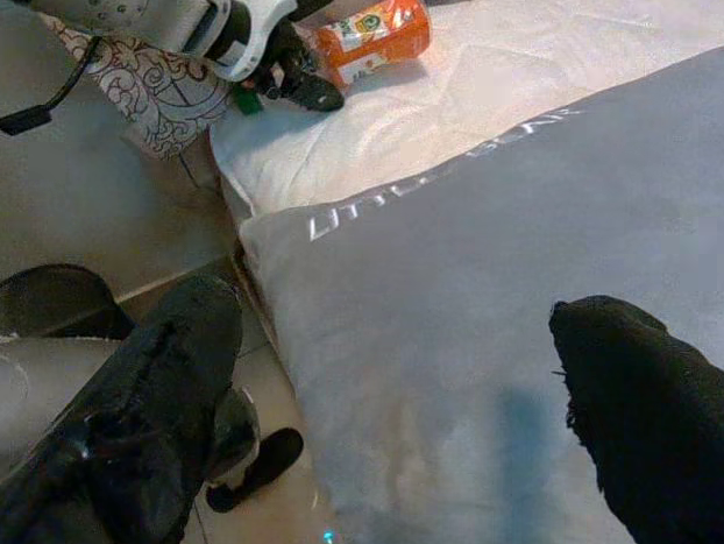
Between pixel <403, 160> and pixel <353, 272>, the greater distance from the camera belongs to pixel <403, 160>.
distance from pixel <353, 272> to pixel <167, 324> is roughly 0.154 metres
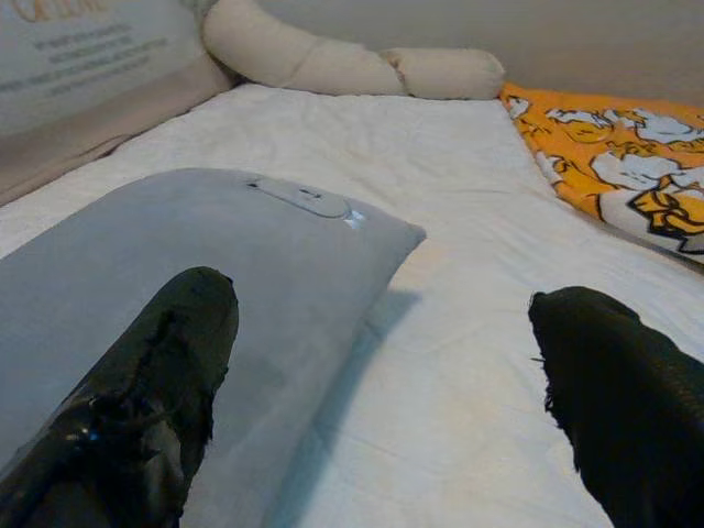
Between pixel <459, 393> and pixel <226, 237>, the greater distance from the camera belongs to pixel <459, 393>.
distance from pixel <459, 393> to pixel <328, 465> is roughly 0.118 metres
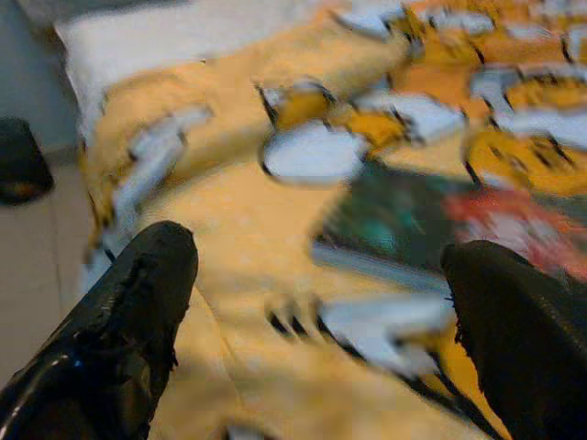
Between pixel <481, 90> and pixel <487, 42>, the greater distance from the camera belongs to pixel <487, 42>.
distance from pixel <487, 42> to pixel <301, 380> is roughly 0.679 metres
